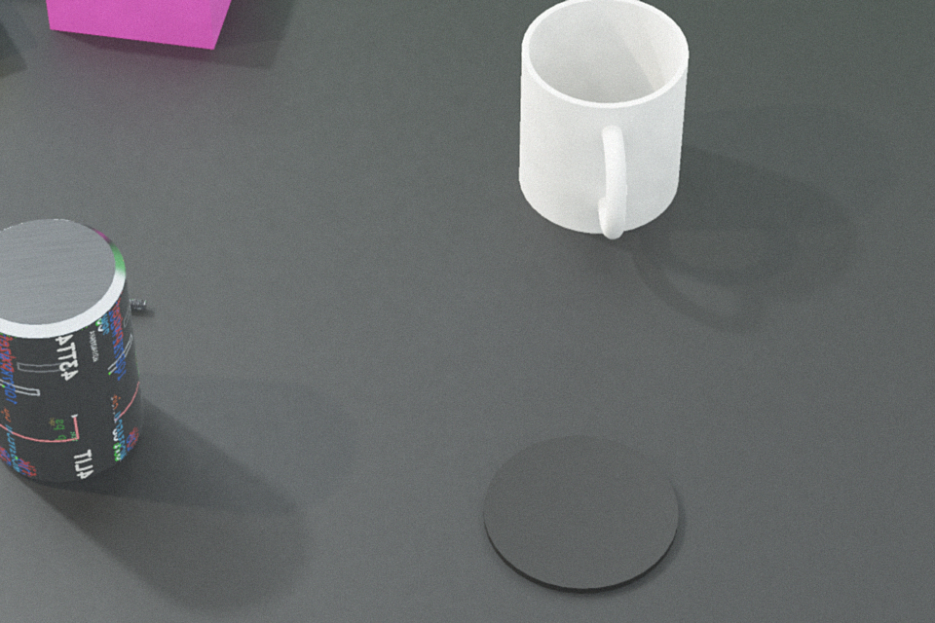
The can located at [65, 352] appears at a camera distance of 1.3m.
The mug located at [602, 143] and the coaster located at [580, 514] sit about 0.2m from each other.
The scene depth at the coaster located at [580, 514] is 1.3m.
The z-distance from the camera to the mug located at [602, 143] is 1.4m.
